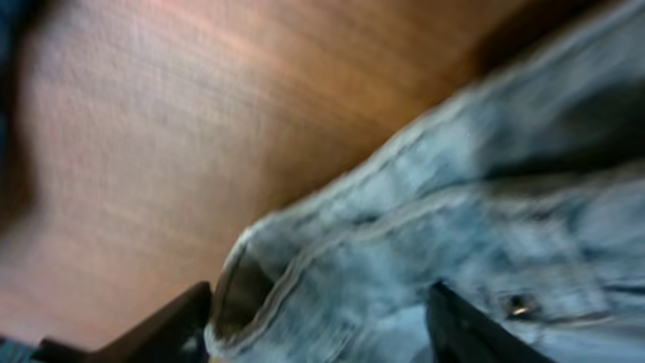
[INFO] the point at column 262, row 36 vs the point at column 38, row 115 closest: point at column 262, row 36
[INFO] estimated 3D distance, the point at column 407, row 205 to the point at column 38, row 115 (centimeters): 10.0
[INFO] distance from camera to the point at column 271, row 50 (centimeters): 6.3
